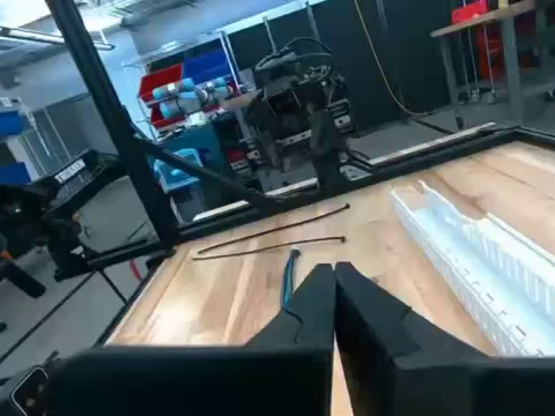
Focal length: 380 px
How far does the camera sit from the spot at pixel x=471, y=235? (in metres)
0.41 m.
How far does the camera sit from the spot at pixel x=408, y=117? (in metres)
4.12 m.
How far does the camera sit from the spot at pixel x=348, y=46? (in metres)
4.04 m.
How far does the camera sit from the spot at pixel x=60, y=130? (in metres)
4.59 m.
